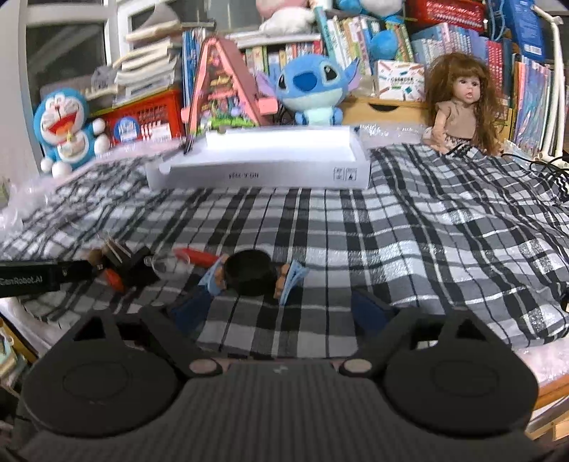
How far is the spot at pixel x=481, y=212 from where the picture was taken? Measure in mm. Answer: about 240 mm
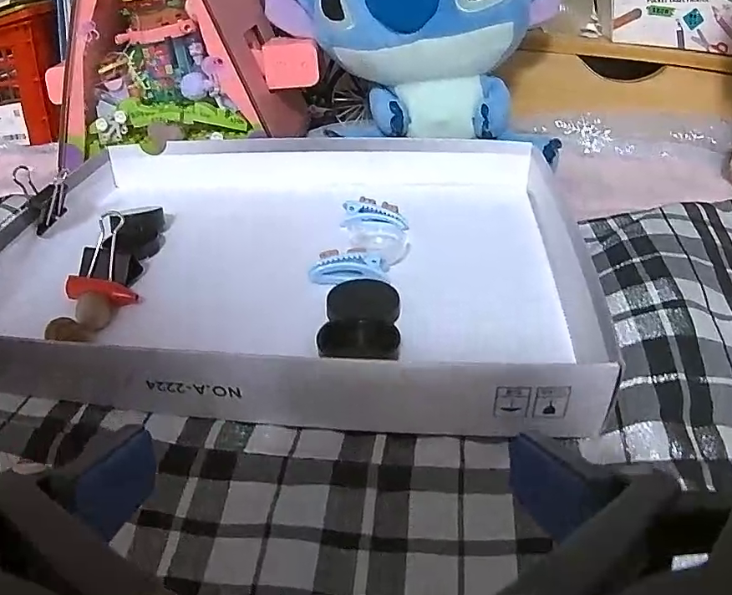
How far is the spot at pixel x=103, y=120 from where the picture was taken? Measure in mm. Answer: about 421 mm
